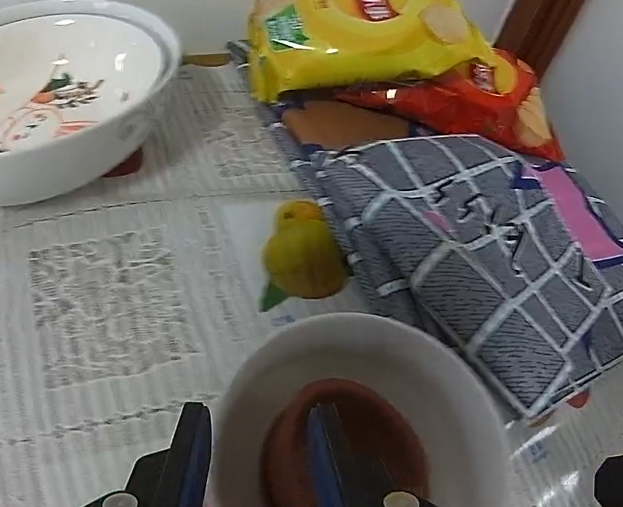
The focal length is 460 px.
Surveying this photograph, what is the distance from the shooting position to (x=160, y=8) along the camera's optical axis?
0.34 m

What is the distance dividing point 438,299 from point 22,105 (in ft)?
0.98

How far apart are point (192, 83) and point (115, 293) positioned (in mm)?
206

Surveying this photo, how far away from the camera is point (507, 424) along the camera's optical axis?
0.782 feet

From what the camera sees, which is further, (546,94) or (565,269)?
(546,94)

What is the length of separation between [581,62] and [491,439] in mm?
504

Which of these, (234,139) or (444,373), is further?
(234,139)

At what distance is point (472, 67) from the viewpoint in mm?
367

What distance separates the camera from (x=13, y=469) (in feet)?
0.51

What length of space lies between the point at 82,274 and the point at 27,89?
174 millimetres

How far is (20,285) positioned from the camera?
0.669 ft

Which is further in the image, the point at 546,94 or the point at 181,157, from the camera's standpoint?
the point at 546,94

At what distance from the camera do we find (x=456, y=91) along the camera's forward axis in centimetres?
35.1

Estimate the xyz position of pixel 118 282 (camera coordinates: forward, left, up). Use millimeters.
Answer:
(224, 99, -14)

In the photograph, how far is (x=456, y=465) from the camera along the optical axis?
174 millimetres

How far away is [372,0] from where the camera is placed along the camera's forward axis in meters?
0.32

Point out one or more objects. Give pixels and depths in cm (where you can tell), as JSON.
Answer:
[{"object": "small brown bowl", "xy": [363, 454]}, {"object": "white bowl", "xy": [416, 356], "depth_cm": 18.7}]

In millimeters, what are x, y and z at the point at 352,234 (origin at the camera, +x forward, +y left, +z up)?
(260, -23, 11)
